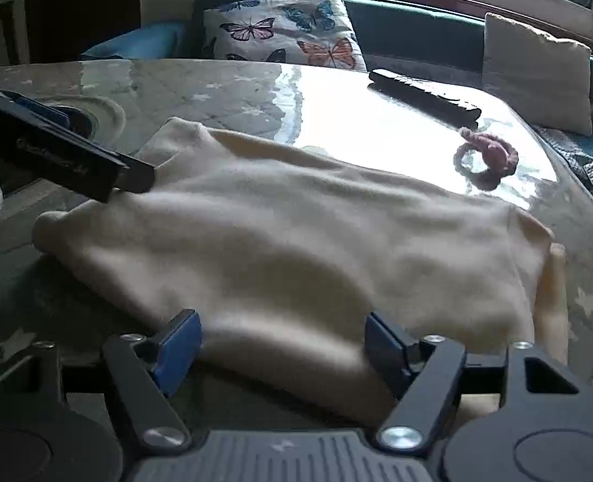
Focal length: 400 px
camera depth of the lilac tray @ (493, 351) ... lilac tray not visible
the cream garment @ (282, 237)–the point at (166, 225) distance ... 0.06 m
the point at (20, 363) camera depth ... 0.07 m
